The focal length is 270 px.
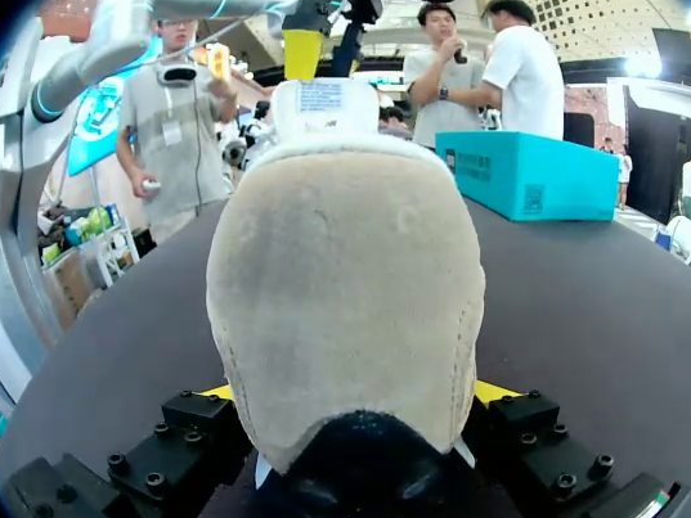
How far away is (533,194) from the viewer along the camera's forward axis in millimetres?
336

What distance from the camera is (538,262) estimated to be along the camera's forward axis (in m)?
0.23

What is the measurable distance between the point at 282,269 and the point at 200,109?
1.18 meters

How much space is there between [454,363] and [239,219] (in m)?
0.06

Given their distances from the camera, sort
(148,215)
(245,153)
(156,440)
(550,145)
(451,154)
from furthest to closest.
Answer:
(245,153)
(148,215)
(451,154)
(550,145)
(156,440)

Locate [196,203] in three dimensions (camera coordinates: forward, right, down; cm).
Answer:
(93.4, -58.5, -22.6)

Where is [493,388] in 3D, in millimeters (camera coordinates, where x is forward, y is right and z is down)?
(82, 56, 48)

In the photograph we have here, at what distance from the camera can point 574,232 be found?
305 mm

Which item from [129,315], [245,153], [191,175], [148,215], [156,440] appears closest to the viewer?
[156,440]

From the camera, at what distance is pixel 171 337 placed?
0.19 meters

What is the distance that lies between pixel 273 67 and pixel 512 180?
7.74 meters

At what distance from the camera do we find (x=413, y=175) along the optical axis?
5.6 centimetres

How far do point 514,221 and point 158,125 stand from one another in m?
1.14

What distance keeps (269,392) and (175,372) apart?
14.8cm

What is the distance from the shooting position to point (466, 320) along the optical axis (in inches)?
2.35

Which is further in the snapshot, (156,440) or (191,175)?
(191,175)

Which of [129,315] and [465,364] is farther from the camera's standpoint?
[129,315]

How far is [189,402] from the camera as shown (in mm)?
68

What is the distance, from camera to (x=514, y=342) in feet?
0.48

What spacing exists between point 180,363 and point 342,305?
0.567ft

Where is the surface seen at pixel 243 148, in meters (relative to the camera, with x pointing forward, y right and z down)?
(3.040, -1.280, -1.404)

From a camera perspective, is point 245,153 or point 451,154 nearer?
point 451,154

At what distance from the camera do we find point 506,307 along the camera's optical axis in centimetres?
17.9
